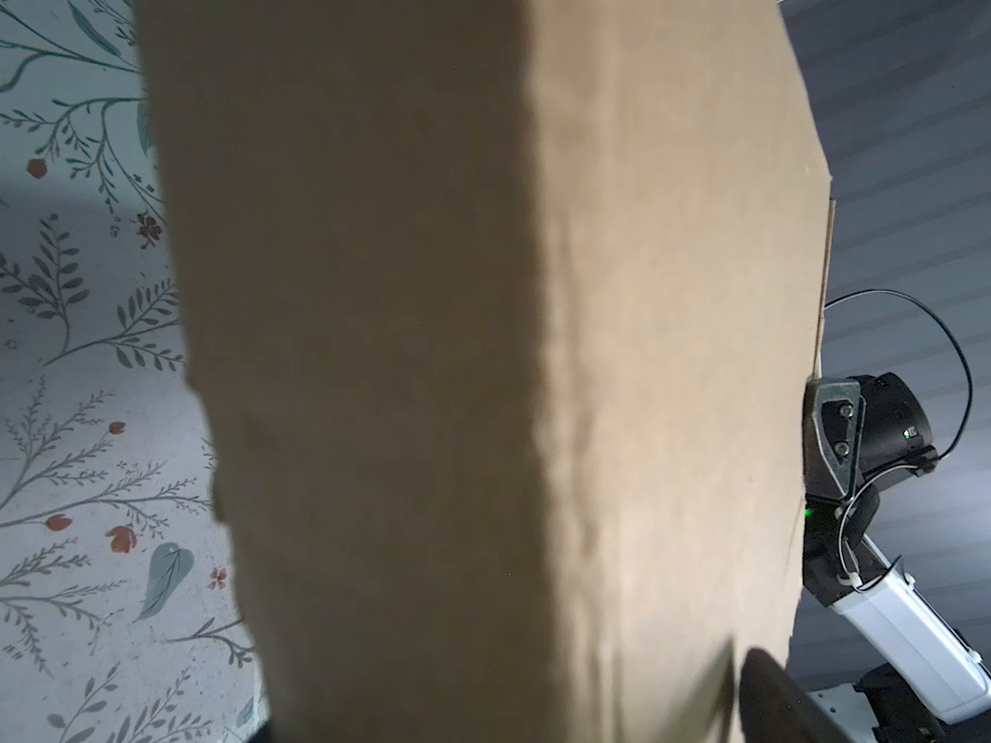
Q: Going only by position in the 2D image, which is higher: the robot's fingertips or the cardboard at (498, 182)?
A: The cardboard at (498, 182).
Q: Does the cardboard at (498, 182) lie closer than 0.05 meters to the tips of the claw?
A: No.
